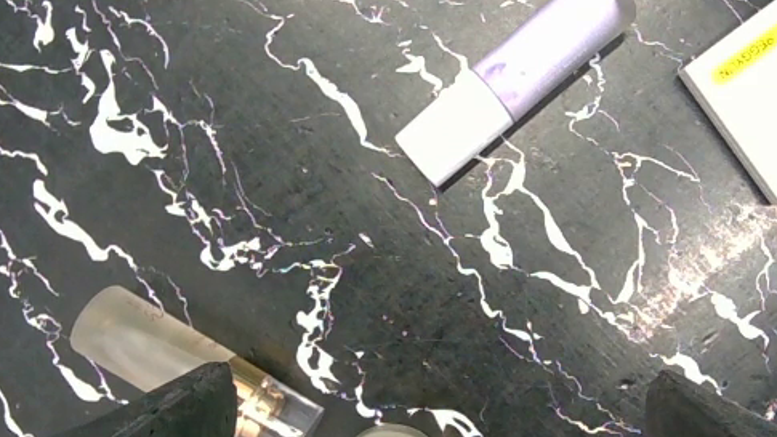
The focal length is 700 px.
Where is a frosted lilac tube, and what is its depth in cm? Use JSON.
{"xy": [577, 24], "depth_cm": 29.3}
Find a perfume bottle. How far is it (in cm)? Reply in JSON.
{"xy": [128, 336], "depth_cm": 31.8}
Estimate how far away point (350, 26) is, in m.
0.326
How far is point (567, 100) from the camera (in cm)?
32.2
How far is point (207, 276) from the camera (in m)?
0.344
